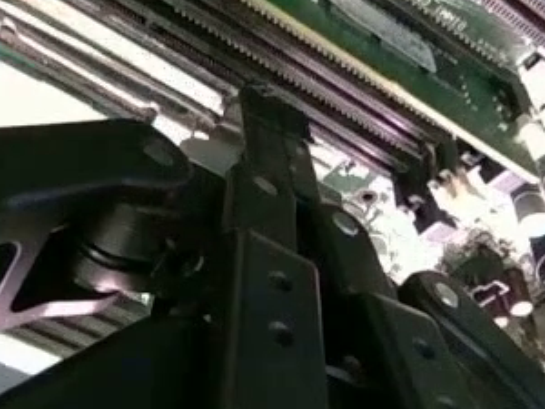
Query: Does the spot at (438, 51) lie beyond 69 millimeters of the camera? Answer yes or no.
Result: yes
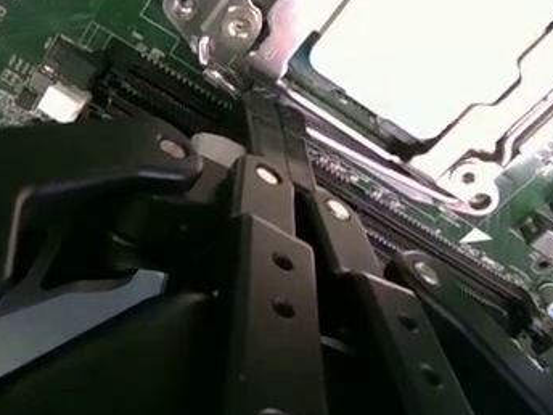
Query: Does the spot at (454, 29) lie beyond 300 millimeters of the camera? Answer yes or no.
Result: no
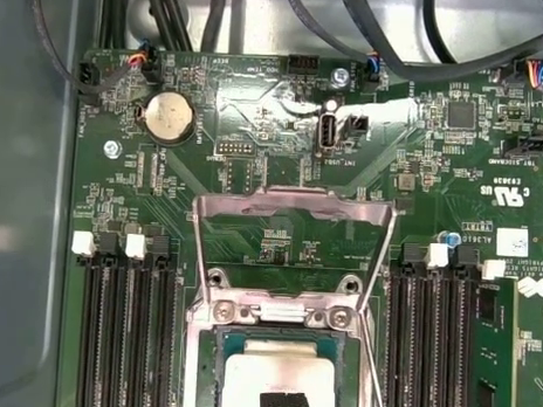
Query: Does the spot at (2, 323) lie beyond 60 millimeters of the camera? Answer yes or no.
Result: yes
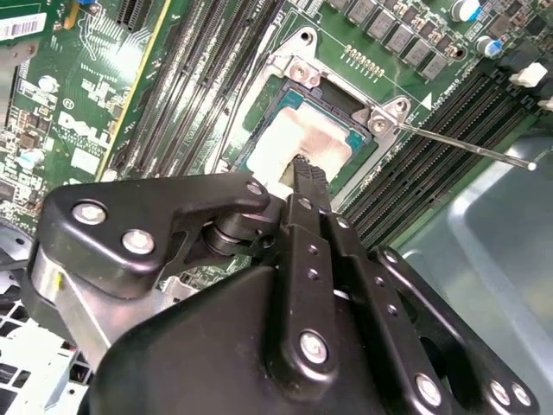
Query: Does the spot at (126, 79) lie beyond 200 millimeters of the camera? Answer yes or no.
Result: no
